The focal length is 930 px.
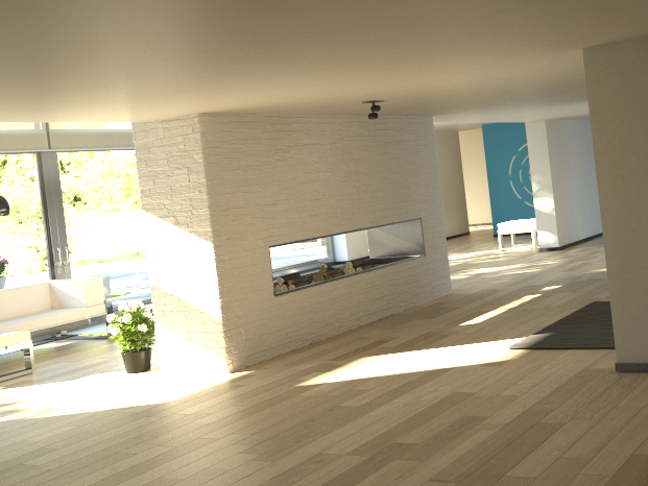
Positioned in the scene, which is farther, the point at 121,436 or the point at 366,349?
the point at 366,349

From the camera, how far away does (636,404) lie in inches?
186

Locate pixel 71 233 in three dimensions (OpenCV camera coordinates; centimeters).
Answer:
(-293, -13, 1111)

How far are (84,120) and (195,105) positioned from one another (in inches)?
32.5

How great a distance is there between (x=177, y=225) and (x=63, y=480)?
8.93 ft

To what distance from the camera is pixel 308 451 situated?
4692 millimetres

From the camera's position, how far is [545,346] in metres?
6.44

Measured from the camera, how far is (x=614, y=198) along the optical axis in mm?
5347

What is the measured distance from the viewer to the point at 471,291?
33.0 feet

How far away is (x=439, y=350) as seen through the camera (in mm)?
6865

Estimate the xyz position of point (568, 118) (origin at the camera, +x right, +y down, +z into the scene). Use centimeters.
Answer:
(371, -189, 1374)

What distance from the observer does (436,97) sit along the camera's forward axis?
770cm

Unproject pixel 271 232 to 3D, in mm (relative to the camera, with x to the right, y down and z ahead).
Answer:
(-418, -91, 7562)

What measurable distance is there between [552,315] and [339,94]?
2.76 m

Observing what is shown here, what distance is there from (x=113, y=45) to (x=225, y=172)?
3.39 m

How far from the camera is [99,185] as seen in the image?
11.5 metres

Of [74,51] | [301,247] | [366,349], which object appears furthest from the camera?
[301,247]

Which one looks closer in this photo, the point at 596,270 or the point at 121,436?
the point at 121,436

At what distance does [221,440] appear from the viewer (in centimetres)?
512

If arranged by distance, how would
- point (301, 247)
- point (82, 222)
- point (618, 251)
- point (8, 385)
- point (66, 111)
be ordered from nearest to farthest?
1. point (618, 251)
2. point (66, 111)
3. point (8, 385)
4. point (82, 222)
5. point (301, 247)

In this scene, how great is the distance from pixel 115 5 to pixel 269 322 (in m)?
4.66

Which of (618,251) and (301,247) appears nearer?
(618,251)

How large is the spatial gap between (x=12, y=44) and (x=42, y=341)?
278 inches
